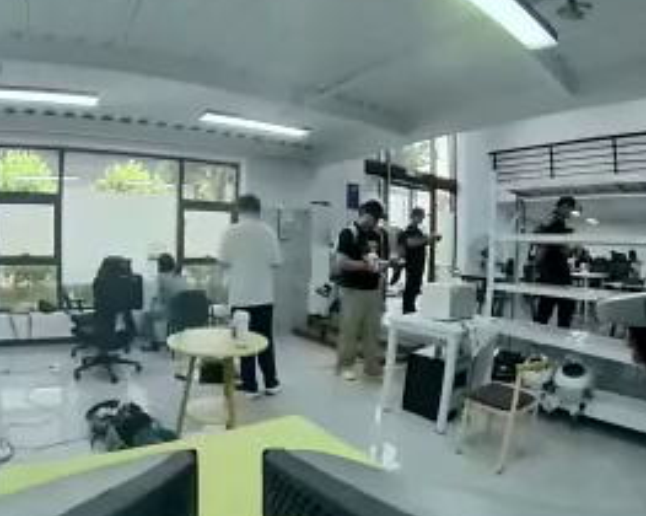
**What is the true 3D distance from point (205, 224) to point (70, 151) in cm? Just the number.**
250

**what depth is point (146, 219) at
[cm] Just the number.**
543

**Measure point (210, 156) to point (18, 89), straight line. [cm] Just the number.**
368

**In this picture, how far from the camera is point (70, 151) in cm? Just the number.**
462

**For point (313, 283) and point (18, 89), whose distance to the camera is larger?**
point (313, 283)

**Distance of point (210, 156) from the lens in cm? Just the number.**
608

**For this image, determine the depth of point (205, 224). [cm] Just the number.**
611

